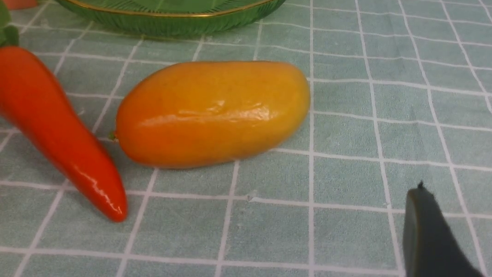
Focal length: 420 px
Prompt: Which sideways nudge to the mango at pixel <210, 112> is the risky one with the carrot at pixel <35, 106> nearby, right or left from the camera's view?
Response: Left

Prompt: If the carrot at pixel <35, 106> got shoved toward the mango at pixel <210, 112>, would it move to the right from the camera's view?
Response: Yes

